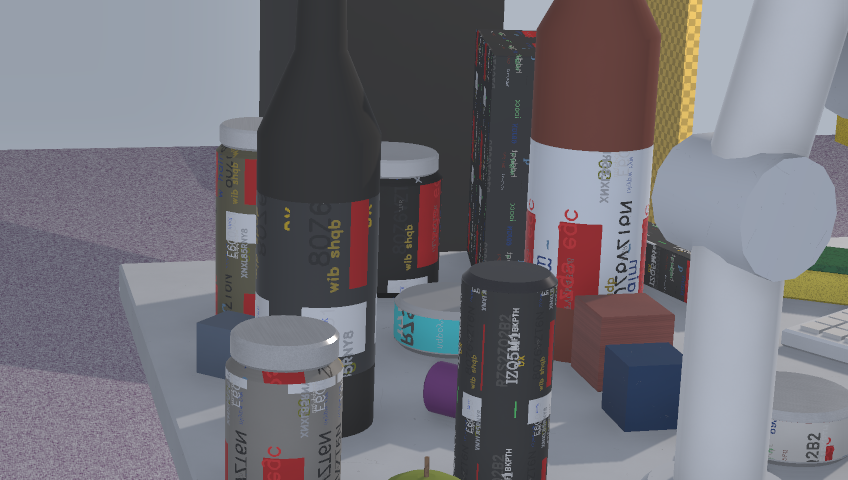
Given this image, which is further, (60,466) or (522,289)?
(60,466)

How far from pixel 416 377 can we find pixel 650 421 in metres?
0.174

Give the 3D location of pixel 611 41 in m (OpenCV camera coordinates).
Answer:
(0.128, -0.135, 1.102)

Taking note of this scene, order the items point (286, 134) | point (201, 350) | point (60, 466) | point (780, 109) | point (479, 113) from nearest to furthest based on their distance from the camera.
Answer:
point (780, 109) < point (286, 134) < point (201, 350) < point (479, 113) < point (60, 466)

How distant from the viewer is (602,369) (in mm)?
1099

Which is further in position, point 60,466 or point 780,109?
point 60,466

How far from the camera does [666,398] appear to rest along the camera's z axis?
1.032 m

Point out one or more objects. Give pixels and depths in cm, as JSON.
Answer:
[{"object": "jar", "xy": [283, 400], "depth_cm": 86.9}]

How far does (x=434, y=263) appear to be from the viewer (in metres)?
1.315

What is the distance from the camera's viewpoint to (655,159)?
3575 mm

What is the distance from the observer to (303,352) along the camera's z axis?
0.867 metres

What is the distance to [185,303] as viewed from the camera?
126.9cm

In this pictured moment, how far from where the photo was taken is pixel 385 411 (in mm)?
1052

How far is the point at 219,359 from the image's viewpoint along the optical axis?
3.608 feet

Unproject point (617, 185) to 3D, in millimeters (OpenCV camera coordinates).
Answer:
(135, -38, 1130)

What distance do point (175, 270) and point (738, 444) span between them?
65.0cm

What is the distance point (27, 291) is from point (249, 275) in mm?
2672

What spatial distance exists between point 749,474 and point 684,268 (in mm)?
489
